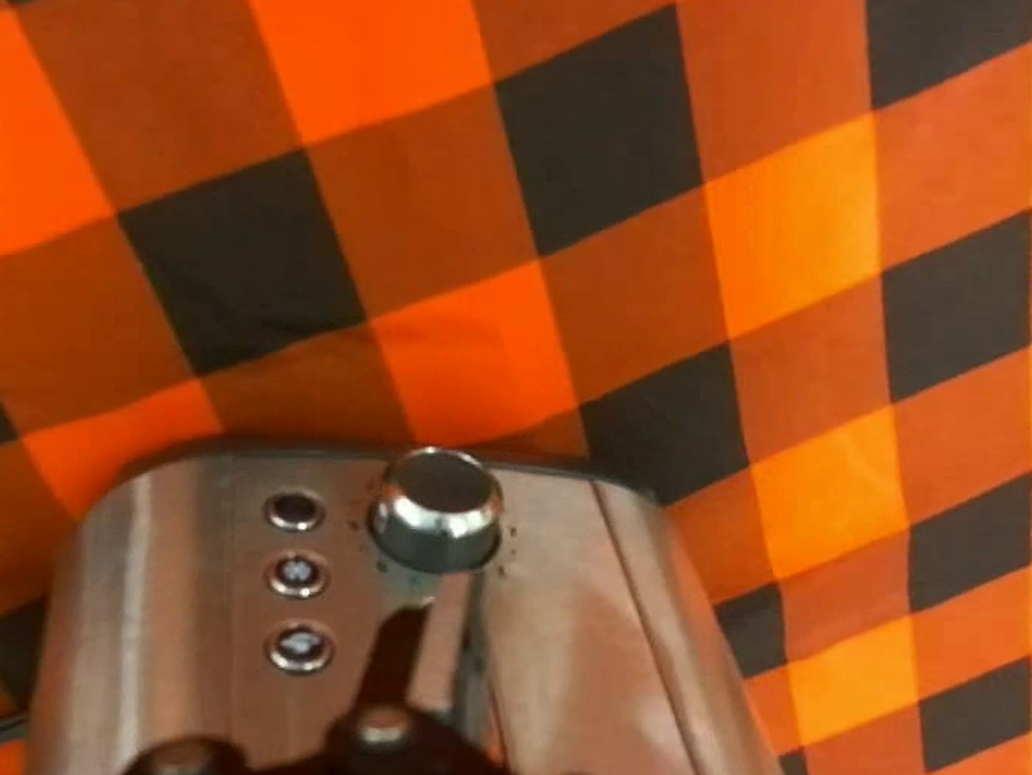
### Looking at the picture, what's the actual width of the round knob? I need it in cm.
2.6 cm

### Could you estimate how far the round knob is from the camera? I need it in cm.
21.7 cm

